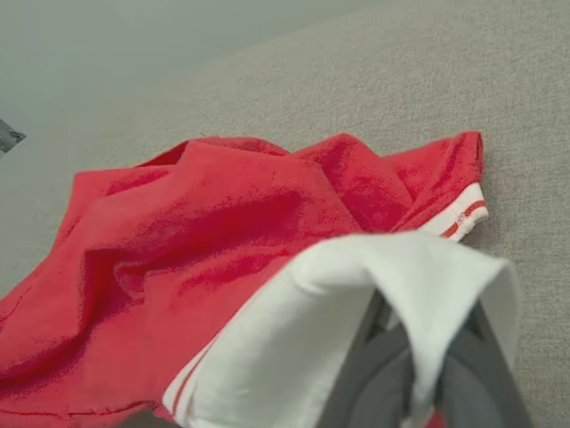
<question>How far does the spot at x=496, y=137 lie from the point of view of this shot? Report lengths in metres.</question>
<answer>0.258 m.</answer>
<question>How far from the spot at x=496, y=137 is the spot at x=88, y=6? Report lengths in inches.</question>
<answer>34.9 in.</answer>
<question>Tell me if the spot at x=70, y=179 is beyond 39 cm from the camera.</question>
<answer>Yes.</answer>
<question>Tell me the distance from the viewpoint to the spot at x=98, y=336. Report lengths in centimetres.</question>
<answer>27.5 cm.</answer>
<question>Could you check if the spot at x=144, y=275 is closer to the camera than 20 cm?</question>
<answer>No.</answer>
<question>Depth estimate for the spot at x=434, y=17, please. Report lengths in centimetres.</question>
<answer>36.9 cm.</answer>
